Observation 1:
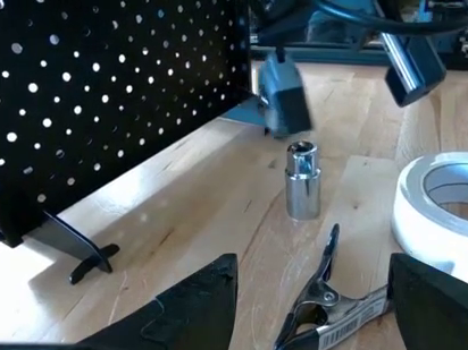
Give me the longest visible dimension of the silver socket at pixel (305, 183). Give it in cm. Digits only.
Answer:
6.1
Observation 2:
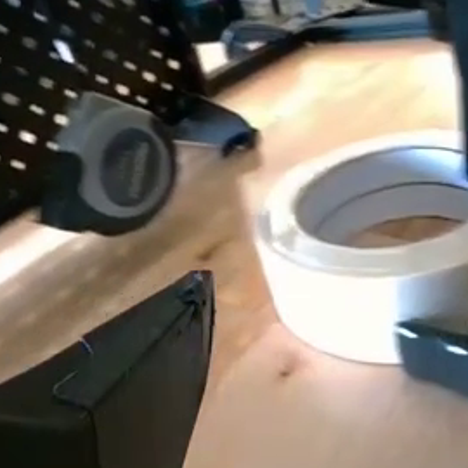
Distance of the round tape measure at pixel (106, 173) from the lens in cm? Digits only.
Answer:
26.5
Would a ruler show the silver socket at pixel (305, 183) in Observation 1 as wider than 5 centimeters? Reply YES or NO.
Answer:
NO
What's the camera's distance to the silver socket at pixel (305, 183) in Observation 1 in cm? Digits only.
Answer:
26.6
